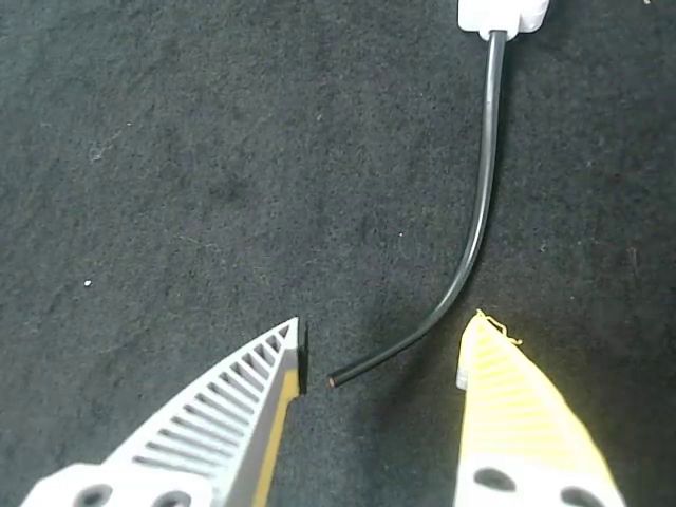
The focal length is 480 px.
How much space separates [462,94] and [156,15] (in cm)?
12.6

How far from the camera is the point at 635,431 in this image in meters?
0.130

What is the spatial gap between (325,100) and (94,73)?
99 millimetres

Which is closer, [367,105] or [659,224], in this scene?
[659,224]

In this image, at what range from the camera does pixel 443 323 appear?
14.7 centimetres

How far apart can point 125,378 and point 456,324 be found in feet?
0.367

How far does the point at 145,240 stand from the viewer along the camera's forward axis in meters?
0.174

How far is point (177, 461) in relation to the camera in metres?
0.081

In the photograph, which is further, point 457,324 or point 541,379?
point 457,324

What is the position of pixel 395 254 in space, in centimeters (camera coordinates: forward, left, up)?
(15.4, -2.2, -0.2)

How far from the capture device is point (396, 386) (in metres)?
0.146

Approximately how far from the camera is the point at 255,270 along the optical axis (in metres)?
0.163

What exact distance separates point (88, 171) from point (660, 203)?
19.6 centimetres

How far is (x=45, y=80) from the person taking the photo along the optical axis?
0.200 metres

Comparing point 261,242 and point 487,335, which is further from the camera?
point 261,242

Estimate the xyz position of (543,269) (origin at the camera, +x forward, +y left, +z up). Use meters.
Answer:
(0.144, -0.065, -0.007)

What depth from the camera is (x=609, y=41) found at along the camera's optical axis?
0.155 metres

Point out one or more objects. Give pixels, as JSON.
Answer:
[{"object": "cord", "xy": [481, 212]}]
